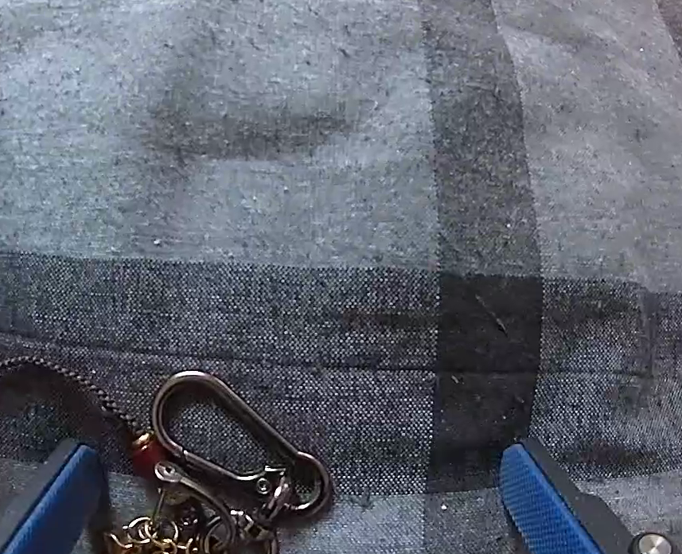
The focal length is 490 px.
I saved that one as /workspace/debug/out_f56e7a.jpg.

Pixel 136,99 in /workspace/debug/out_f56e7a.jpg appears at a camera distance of 12.0 centimeters.
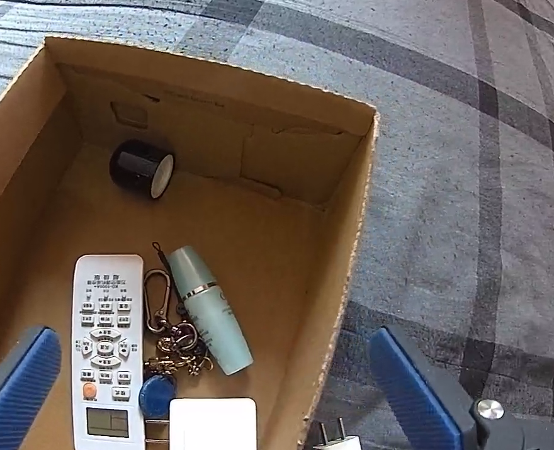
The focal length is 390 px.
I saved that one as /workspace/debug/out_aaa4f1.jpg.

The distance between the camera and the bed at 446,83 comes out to 38.1 centimeters.
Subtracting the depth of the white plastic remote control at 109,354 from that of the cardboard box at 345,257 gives -3.4 centimeters.
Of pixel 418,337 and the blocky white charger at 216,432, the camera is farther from pixel 418,337.
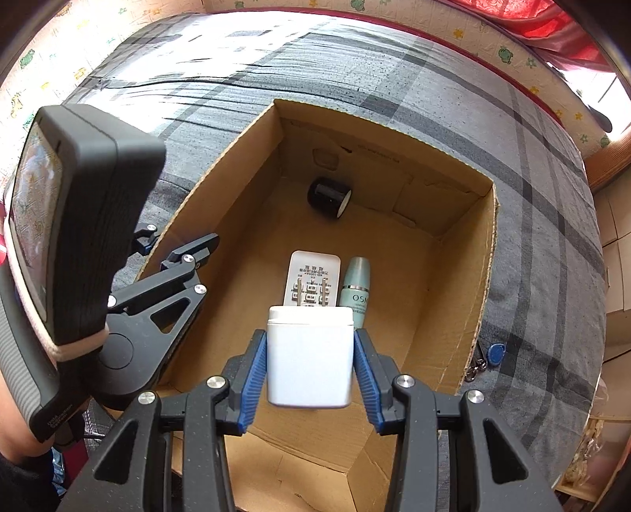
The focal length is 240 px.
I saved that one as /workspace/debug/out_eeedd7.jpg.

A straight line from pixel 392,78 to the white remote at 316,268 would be 45.1 centimeters long.
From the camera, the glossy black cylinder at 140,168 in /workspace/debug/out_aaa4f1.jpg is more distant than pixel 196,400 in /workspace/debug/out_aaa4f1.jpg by 4.8 centimeters.
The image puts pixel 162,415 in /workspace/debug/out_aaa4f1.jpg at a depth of 21.4 centimeters.
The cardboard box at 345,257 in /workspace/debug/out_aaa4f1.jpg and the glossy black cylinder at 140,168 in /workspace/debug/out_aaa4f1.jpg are 15.8 centimeters apart.
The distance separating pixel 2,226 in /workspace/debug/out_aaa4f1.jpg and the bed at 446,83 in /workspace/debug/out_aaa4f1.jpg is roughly 43.6 centimeters.
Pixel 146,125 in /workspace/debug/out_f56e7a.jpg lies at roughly 11.8 centimeters from the camera.
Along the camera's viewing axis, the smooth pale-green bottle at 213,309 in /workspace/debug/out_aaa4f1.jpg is 23.1 centimeters out.
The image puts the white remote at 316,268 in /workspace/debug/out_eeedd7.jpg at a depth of 22.3 centimeters.
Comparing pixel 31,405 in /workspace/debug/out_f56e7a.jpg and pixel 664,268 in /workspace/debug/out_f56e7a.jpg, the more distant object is pixel 664,268 in /workspace/debug/out_f56e7a.jpg.
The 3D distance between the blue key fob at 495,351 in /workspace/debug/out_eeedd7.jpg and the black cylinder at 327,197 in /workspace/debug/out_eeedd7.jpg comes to 26.7 centimeters.
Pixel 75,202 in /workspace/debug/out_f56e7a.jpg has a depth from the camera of 11.1 centimeters.
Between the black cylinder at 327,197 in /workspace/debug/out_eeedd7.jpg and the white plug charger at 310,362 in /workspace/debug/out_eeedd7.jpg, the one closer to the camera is the white plug charger.
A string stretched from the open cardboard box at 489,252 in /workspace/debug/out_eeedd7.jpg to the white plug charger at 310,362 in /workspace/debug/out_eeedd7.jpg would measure 14.2 centimeters.
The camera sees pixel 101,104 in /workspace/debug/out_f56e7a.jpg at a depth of 11.9 centimeters.
